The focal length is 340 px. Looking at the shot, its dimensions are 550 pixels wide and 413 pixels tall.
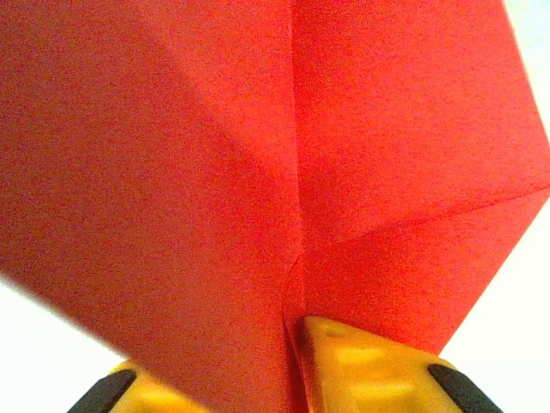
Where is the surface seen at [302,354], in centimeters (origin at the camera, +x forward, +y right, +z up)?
(9.3, 0.7, -4.1)

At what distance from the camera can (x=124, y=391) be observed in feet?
0.191

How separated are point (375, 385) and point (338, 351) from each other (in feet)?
0.040

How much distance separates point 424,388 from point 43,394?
0.357ft

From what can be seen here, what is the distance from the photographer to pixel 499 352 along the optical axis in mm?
101

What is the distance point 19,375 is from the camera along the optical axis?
0.099 m

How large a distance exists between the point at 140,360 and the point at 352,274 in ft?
0.221

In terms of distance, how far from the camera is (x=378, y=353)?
0.230 ft

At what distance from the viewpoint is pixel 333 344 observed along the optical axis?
7.3 cm

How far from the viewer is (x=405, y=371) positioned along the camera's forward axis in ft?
0.206

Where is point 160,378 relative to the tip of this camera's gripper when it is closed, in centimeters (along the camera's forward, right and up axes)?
(-3.4, -2.2, 0.4)

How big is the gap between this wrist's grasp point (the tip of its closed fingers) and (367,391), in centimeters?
3.8

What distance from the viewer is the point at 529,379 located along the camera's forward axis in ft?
0.345

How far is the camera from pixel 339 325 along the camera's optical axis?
0.082 m

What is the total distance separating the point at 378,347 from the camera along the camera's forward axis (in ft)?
0.234

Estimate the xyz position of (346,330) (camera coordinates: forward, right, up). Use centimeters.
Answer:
(7.9, 1.7, -2.9)

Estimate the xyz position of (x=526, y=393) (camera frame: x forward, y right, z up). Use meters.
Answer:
(0.107, 0.080, -0.060)

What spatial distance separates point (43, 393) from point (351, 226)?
0.107 m

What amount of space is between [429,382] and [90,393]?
0.059m
